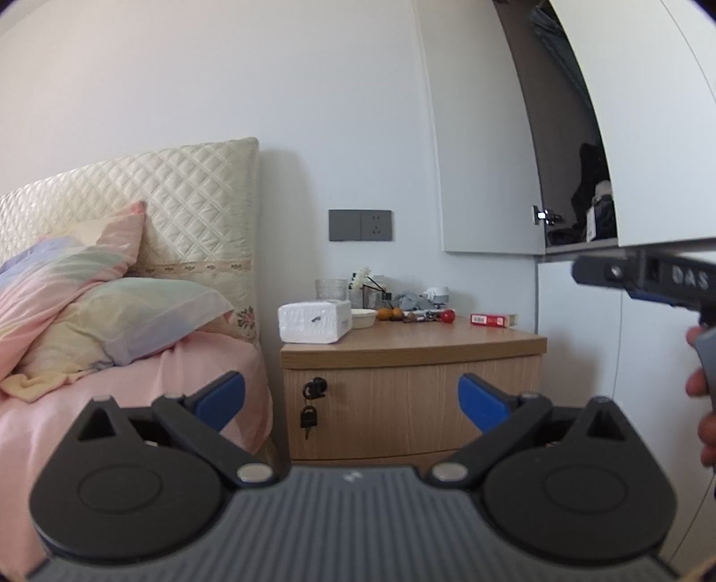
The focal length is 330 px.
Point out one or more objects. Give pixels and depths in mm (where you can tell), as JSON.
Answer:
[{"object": "white bowl", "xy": [363, 317], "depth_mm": 635}, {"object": "glass", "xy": [332, 288]}, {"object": "white tissue pack", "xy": [315, 321], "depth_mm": 473}, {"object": "wooden nightstand", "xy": [412, 347], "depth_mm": 441}, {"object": "key", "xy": [310, 413], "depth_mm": 416}, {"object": "open wardrobe door", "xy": [488, 178], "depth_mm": 885}]

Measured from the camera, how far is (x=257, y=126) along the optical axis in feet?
2.755

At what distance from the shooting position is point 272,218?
2.813ft

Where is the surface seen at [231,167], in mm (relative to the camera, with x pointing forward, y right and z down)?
(733, -305, -320)

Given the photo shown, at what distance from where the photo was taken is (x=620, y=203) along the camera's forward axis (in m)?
0.541

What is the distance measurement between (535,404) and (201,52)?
4.121ft

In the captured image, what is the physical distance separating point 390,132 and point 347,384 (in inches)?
29.56

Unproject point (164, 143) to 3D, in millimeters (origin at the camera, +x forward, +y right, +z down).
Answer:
(807, -583, -468)

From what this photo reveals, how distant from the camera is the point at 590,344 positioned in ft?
2.241

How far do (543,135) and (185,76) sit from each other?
1.209 meters

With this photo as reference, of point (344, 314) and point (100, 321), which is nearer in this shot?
point (100, 321)

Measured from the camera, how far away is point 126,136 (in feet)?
2.582

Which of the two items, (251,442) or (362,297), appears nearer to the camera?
(251,442)

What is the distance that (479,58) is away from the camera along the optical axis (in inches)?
33.86

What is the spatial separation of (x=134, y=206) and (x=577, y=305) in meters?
1.175

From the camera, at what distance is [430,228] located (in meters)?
0.901

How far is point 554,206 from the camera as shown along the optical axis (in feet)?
2.960

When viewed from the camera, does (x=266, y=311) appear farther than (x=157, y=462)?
Yes
